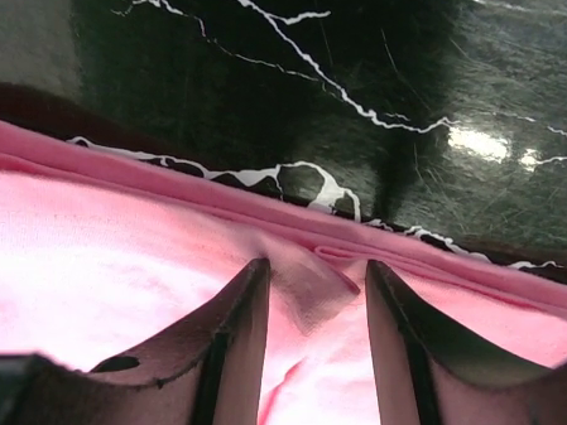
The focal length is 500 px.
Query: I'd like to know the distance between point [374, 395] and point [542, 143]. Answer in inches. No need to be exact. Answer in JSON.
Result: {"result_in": 5}
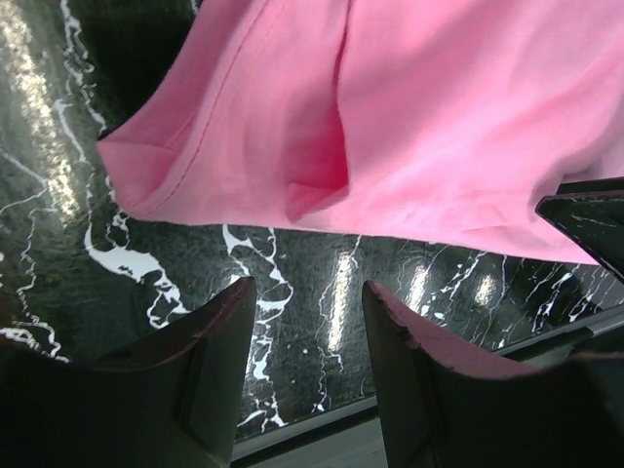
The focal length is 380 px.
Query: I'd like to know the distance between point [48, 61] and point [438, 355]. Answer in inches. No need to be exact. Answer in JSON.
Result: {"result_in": 5}
